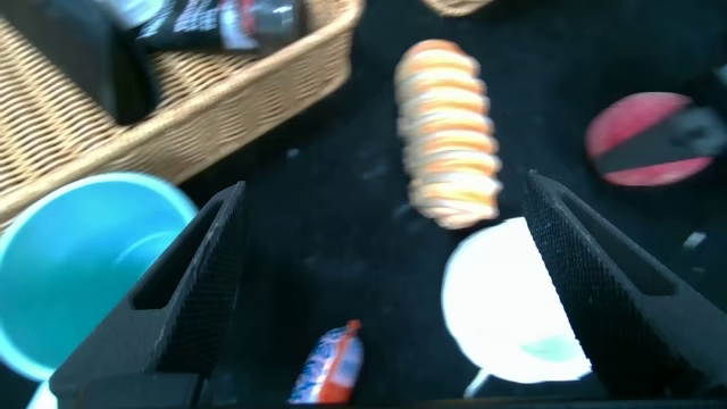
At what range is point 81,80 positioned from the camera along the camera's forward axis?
0.731 feet

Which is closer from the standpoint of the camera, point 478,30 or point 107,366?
point 107,366

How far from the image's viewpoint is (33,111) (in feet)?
0.815

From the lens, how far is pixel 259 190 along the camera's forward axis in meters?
0.258

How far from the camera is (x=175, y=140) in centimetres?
21.4

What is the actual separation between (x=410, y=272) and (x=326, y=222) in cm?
6.7

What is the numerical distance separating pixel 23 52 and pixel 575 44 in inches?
17.70

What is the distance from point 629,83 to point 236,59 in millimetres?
343

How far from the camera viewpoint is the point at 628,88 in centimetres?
32.7

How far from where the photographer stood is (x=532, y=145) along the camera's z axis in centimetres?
29.3

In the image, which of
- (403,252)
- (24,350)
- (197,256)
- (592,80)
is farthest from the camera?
(592,80)

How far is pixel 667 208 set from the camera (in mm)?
289

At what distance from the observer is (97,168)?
186 millimetres

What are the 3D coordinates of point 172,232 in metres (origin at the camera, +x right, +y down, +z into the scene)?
(-0.108, 0.017, 0.215)

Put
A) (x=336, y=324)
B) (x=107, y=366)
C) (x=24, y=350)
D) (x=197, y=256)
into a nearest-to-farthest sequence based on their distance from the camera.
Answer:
(x=107, y=366)
(x=197, y=256)
(x=24, y=350)
(x=336, y=324)

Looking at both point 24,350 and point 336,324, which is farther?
point 336,324

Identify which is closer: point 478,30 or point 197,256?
point 197,256

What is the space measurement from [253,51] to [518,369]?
0.278m

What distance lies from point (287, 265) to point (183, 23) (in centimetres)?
18.7

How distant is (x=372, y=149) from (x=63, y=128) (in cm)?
21.3

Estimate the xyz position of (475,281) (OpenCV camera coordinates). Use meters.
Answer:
(0.079, 0.052, 0.244)

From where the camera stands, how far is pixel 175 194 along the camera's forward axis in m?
0.155

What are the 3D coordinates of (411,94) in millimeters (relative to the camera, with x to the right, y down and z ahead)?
(39, -76, 259)
